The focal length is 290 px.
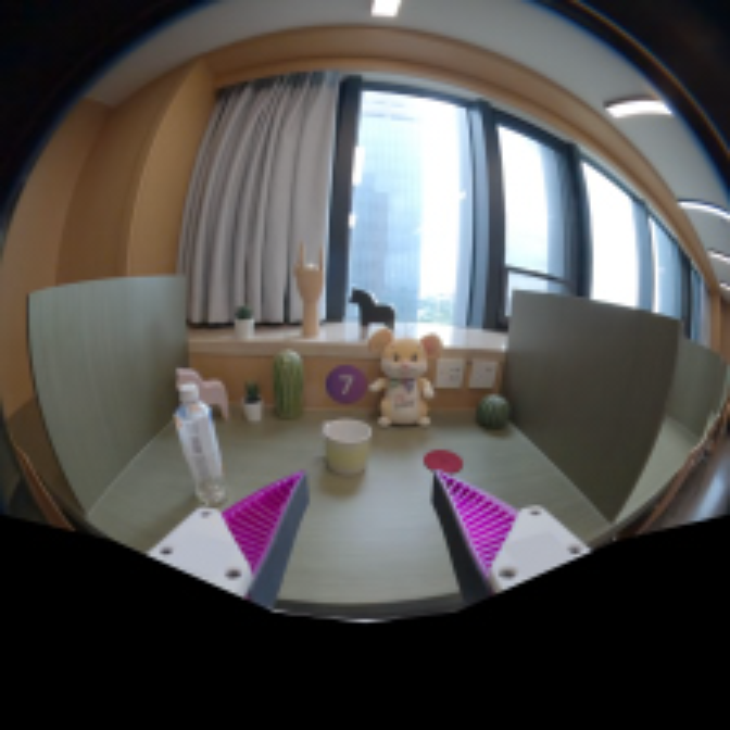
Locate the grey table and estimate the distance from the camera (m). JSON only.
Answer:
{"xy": [366, 529], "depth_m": 0.402}

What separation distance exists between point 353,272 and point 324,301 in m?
0.292

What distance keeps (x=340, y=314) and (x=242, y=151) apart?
34.06 inches

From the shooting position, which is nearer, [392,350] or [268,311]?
[392,350]

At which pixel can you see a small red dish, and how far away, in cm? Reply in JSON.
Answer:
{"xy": [444, 461], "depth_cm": 59.4}

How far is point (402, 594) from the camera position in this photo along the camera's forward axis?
277mm

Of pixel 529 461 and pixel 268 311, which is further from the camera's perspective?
pixel 268 311

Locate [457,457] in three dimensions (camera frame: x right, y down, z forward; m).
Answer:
(0.210, 0.215, 0.605)

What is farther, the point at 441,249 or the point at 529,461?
the point at 441,249

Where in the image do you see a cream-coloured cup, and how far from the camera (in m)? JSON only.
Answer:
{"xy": [347, 448], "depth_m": 0.516}

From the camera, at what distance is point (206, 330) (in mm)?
942

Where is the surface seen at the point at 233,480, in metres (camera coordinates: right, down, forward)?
(-0.261, 0.230, 0.484)

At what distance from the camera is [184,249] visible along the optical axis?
3.156ft

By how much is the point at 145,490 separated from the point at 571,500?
33.90 inches

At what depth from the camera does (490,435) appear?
706mm

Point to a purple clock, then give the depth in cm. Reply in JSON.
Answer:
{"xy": [347, 386], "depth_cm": 82.3}

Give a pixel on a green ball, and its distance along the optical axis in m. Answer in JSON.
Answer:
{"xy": [493, 408], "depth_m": 0.725}

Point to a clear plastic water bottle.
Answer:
(203, 444)

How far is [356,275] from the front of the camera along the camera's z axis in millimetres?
1331

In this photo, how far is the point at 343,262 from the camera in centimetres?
120.0

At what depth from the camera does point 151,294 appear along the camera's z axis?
21.01 inches

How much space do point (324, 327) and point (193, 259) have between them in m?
0.601

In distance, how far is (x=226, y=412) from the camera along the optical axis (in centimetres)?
72.3
